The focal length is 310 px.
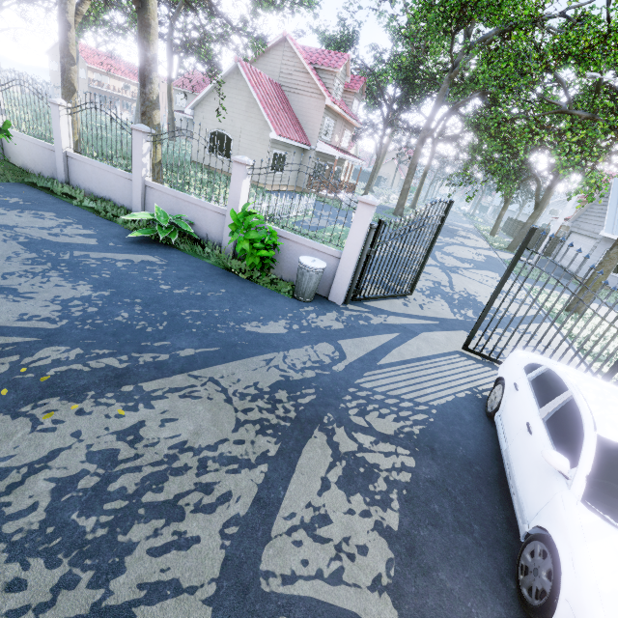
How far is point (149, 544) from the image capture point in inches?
99.3

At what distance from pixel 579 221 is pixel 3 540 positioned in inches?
1255

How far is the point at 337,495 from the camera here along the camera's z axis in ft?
10.8

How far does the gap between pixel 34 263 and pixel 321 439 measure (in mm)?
6188

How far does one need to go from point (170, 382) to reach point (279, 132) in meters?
18.6

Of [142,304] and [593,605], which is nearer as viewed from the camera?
[593,605]

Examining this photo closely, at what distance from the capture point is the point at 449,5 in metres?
19.4

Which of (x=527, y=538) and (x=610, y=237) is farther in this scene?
(x=610, y=237)

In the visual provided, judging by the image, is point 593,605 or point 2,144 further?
point 2,144

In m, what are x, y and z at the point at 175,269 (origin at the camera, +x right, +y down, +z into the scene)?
(-3.07, -0.90, 7.08)

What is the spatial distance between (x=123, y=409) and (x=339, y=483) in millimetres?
2594

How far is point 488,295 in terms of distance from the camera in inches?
477

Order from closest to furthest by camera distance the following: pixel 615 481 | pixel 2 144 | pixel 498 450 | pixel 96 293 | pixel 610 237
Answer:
pixel 615 481 < pixel 498 450 < pixel 96 293 < pixel 2 144 < pixel 610 237

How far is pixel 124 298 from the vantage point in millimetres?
5527

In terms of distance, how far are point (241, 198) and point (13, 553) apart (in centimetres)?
728

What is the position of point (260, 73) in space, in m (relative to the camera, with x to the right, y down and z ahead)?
(-3.15, -15.18, 19.95)

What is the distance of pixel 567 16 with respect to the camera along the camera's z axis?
20.5 meters

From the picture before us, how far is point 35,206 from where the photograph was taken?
328 inches

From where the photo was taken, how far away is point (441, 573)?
9.48 ft

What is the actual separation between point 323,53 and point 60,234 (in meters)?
22.8

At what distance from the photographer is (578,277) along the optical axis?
20297 mm

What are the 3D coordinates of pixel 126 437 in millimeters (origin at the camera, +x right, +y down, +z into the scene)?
(-1933, 1362, 3264)

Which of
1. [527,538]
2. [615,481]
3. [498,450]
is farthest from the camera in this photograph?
[498,450]
